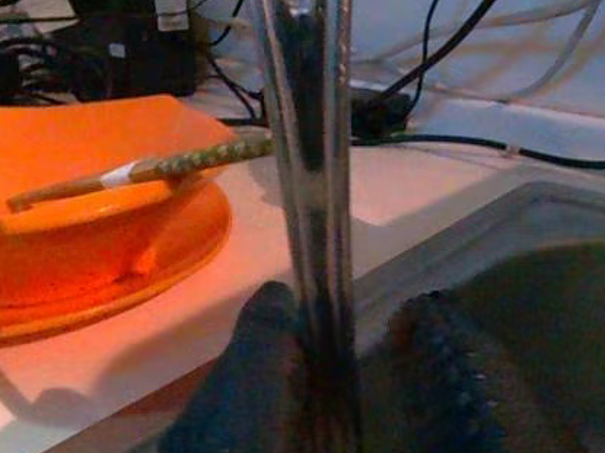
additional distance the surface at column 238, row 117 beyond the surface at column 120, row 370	36.0 cm
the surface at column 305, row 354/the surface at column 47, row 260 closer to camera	the surface at column 305, row 354
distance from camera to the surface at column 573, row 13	41.7 cm
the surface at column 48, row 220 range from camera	19.6 cm
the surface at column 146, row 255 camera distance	26.2 cm
